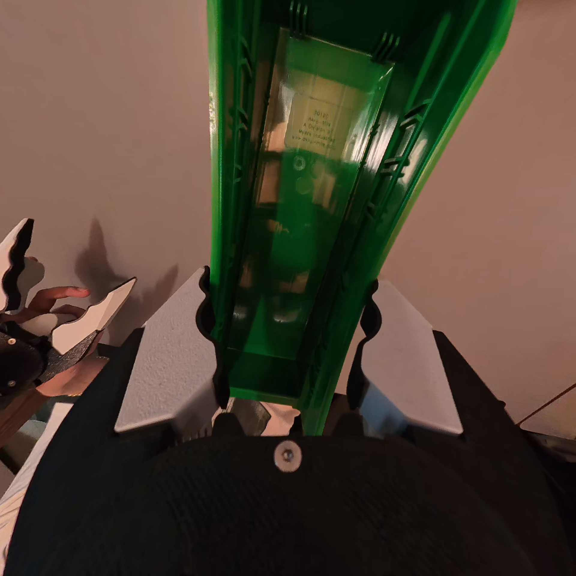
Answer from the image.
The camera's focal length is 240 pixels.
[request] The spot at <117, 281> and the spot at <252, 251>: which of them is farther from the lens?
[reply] The spot at <117, 281>
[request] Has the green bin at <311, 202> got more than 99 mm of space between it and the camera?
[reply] Yes
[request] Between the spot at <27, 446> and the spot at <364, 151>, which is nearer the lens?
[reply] The spot at <364, 151>
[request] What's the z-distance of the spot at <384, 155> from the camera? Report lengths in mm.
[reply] 145 mm
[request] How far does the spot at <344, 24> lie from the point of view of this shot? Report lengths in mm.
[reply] 141 mm
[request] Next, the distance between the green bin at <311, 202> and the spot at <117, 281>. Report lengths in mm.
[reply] 342 mm
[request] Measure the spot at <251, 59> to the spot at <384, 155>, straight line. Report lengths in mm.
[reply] 88 mm
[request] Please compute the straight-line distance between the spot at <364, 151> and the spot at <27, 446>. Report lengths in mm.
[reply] 3943 mm
